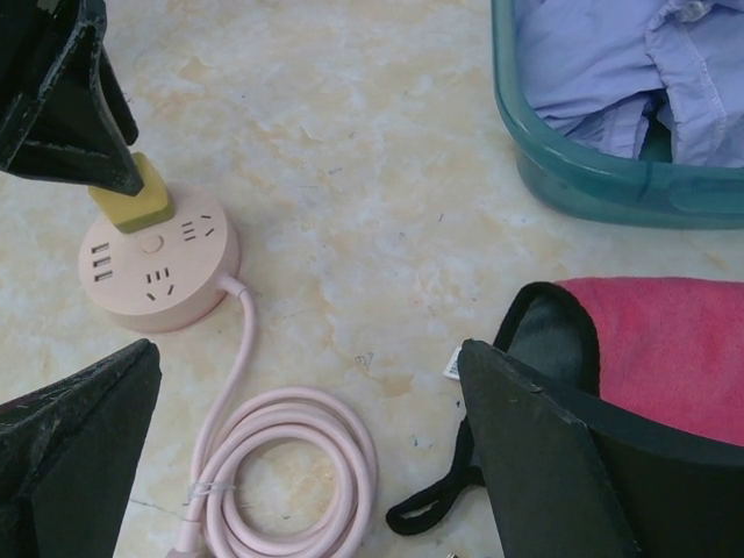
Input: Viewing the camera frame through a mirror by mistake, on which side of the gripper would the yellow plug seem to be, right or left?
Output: right
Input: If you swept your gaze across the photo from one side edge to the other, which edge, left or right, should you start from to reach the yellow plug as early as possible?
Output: left
